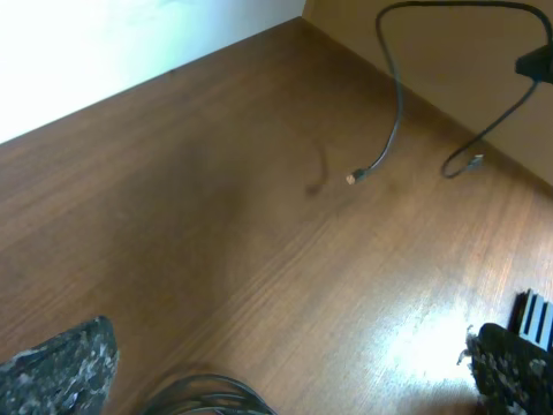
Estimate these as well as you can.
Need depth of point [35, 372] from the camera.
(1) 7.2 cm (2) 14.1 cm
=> 1
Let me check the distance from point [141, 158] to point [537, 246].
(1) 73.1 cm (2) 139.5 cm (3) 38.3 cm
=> 1
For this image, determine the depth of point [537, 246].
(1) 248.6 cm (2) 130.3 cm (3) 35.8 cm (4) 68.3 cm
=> 4
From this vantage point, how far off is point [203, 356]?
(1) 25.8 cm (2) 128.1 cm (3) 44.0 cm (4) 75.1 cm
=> 3
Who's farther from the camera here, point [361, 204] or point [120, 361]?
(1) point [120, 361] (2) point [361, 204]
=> 2
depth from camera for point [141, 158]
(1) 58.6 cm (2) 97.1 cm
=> 1
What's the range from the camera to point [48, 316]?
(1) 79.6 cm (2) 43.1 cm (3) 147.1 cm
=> 2
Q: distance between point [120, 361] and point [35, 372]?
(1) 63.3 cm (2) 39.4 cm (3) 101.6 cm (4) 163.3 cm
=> 2
